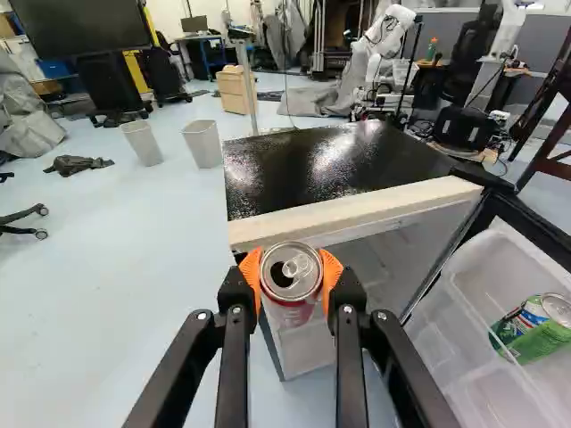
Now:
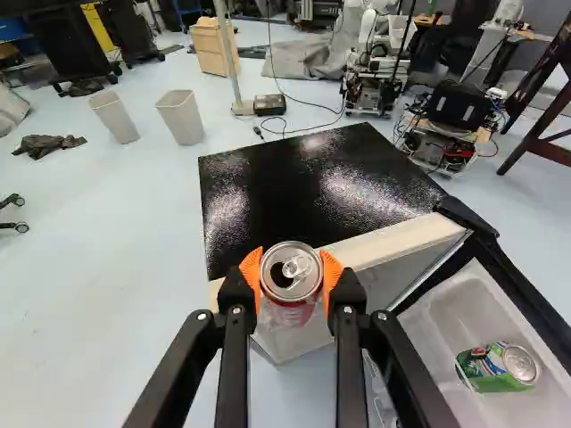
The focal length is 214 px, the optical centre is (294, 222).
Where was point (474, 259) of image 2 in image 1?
[496, 217]
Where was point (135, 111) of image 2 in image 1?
[161, 140]
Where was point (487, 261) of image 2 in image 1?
[511, 217]
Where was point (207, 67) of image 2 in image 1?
[229, 107]
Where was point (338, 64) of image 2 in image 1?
[347, 103]
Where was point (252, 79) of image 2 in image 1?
[268, 117]
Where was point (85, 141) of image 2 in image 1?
[113, 163]
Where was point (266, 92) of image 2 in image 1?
[280, 126]
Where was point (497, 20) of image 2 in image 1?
[493, 54]
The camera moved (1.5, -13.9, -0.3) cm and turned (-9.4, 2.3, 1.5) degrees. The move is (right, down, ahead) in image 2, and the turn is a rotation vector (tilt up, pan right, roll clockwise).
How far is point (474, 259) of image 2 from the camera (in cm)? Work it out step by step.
Same point in image 1: (496, 217)
Lens distortion: small
Corrected for the turn = (496, 217) rotated by (9.4, -2.3, -1.5) degrees = (483, 177)
Parallax in y = 177 - 259 = -82 px
Pixels from centre = 177 - 222 = -45 px
Depth = (focal length * move down - pixels from centre * move ahead) / parallax = (214 * (-13.9) - (-45) * (-0.3)) / (-82) = (-2974.6 - 13.5) / (-82) = -2988.1 / (-82) = 36.4 cm
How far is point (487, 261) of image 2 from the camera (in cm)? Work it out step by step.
Same point in image 1: (511, 217)
Lens distortion: small
Corrected for the turn = (511, 217) rotated by (9.4, -2.3, -1.5) degrees = (498, 177)
Parallax in y = 177 - 261 = -84 px
Pixels from centre = 177 - 222 = -45 px
Depth = (focal length * move down - pixels from centre * move ahead) / parallax = (214 * (-13.9) - (-45) * (-0.3)) / (-84) = (-2974.6 - 13.5) / (-84) = -2988.1 / (-84) = 35.6 cm
